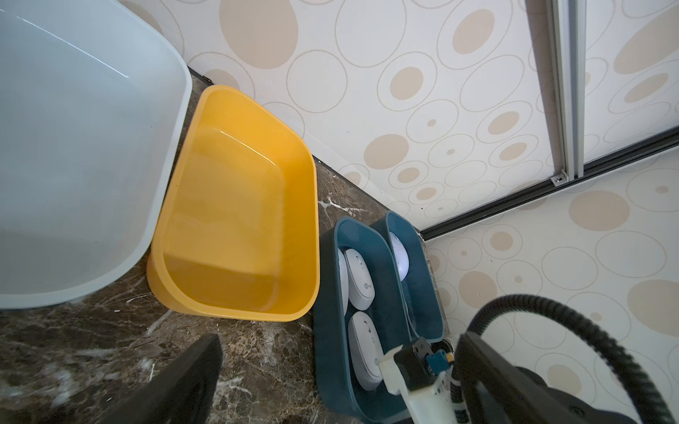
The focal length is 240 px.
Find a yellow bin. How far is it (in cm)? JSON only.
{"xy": [234, 257], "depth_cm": 27.1}
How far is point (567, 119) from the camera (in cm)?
47.2
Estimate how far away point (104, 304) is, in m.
0.182
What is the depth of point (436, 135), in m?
0.524
